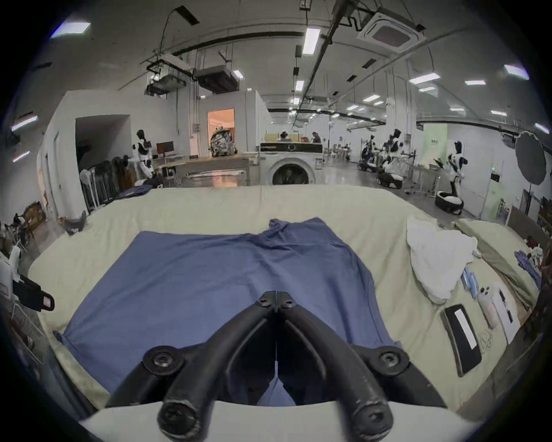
The spot at [251, 118] sits 18 feet from the camera.
The spot at [193, 125] sits 16 feet from the camera.
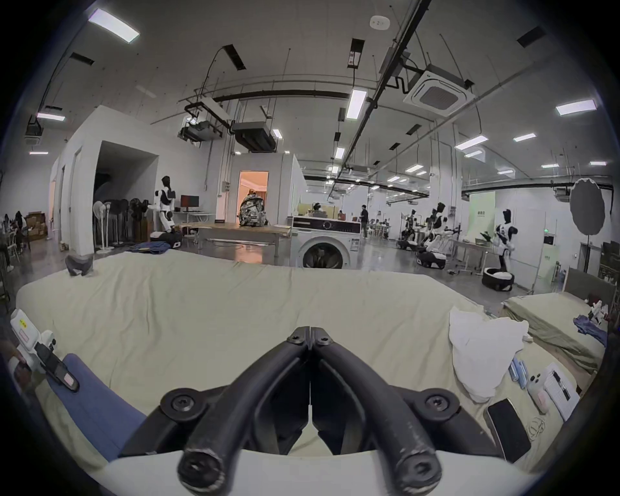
The spot at [258, 238] sits 5 feet from the camera.
The spot at [380, 187] sits 24 feet from the camera.
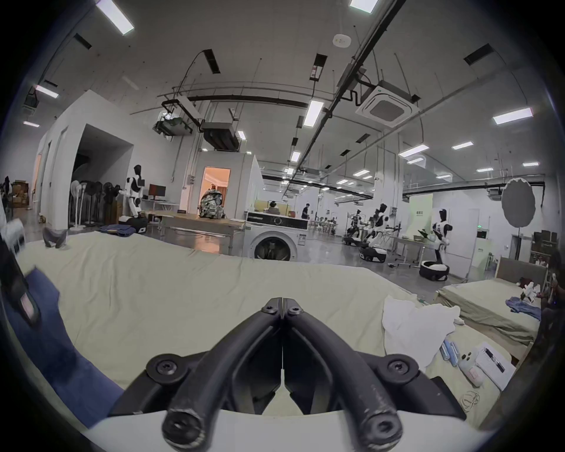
The spot at [225, 129] sits 15 feet from the camera.
The spot at [396, 215] sits 19 feet from the camera.
